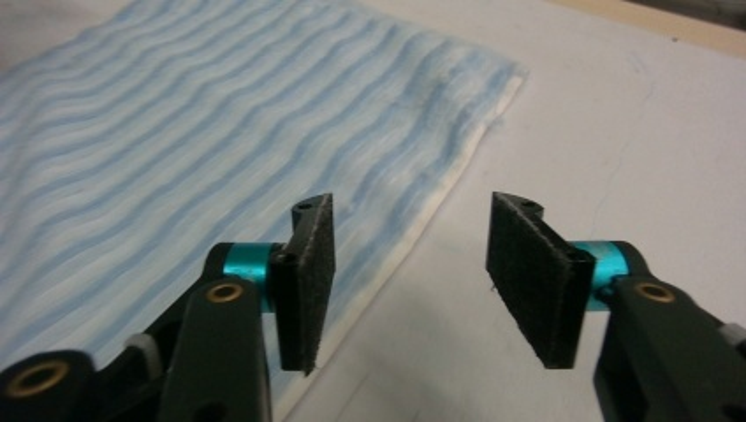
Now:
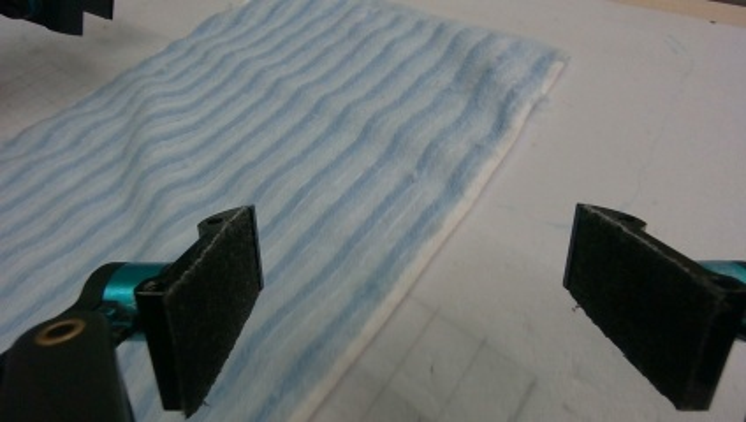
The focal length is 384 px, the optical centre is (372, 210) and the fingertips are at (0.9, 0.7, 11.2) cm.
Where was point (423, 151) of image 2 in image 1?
[361, 180]
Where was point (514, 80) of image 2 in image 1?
[468, 97]
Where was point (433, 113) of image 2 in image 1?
[377, 132]
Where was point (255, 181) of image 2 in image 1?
[165, 212]
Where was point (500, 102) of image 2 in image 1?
[451, 123]
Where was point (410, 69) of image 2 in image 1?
[356, 78]
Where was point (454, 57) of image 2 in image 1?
[405, 65]
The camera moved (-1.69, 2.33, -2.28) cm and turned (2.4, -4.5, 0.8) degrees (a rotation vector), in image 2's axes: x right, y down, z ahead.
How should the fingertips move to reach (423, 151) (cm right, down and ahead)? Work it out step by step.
Same point in image 1: (361, 180)
Lens distortion: small
Without the rotation = (361, 180) rotated by (-2.4, 4.5, -0.8) degrees = (391, 196)
Disparity in y = 196 − 151 = 45 px
Pixels from centre = 196 − 210 = -14 px
Depth = (focal length × move down − pixels from centre × move ahead) ÷ disparity = (384 × 2.33 − (-14) × (-2.28)) ÷ 45 = (894.72 − 31.92) ÷ 45 = 862.8 ÷ 45 = 19.2 cm
Right of the camera = (x − centre x) × depth ÷ focal length = (423 − 372) × 19.2 ÷ 384 = 2.5 cm
Down from the camera = (y − centre y) × depth ÷ focal length = (151 − 210) × 19.2 ÷ 384 = -2.9 cm
From the fingertips = (right, down, depth) − fingertips = (2.5, -2.9, 19.2) − (0.9, 0.7, 11.2) = (1.6, -3.6, 8.0) cm
Is that point where the fingertips would close? no
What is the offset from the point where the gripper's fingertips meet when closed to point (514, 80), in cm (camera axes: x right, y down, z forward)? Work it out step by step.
Same point in image 1: (468, 97)
Lens distortion: small
Without the rotation = (468, 97) rotated by (-2.4, 4.5, -0.8) degrees = (498, 110)
Disparity in y = 110 − 80 = 30 px
Pixels from centre = 110 − 210 = -100 px
Depth = (focal length × move down − pixels from centre × move ahead) ÷ disparity = (384 × 2.33 − (-100) × (-2.28)) ÷ 30 = (894.72 − 228) ÷ 30 = 666.72 ÷ 30 = 22.2 cm
Right of the camera = (x − centre x) × depth ÷ focal length = (514 − 372) × 22.2 ÷ 384 = 8.2 cm
Down from the camera = (y − centre y) × depth ÷ focal length = (80 − 210) × 22.2 ÷ 384 = -7.5 cm
From the fingertips = (right, down, depth) − fingertips = (8.2, -7.5, 22.2) − (0.9, 0.7, 11.2) = (7.3, -8.2, 11.0) cm
Is that point where the fingertips would close? no
